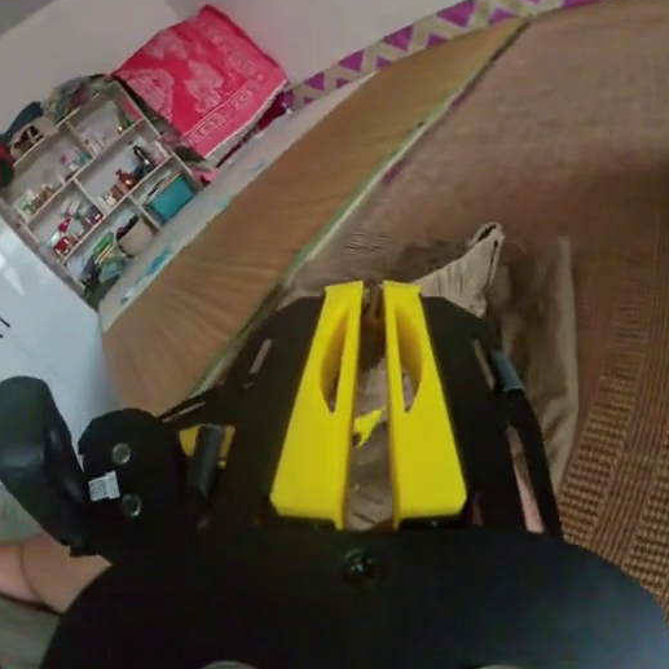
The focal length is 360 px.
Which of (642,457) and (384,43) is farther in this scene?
(384,43)

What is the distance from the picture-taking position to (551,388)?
26.3 cm

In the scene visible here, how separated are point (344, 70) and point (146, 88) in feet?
4.428

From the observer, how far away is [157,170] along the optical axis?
234.1 cm

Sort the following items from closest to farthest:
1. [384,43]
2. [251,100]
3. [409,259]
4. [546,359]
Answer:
[546,359], [409,259], [384,43], [251,100]

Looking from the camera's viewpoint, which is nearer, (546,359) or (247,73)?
(546,359)

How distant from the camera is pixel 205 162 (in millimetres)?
2206

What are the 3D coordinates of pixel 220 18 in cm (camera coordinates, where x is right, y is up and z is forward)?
(-91.4, 223.9, 195.0)

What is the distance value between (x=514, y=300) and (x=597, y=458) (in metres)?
0.177

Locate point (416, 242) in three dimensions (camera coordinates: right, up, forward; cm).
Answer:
(11.4, 12.8, 49.0)

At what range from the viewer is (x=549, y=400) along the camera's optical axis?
0.260 meters

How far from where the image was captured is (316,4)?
1579 mm

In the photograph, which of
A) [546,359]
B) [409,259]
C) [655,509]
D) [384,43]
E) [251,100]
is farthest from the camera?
[251,100]

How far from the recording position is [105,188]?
221.3cm

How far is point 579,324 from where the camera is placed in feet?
0.934

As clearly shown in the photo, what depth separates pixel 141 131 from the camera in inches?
86.68

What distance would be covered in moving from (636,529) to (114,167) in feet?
9.920

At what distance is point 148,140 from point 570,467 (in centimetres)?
295.0

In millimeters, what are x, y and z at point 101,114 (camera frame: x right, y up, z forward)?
(-1766, 1517, 2056)

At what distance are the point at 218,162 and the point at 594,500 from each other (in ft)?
8.619

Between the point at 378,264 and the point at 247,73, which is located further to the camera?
the point at 247,73

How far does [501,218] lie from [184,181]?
262.8cm

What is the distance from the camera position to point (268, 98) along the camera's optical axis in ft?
7.223
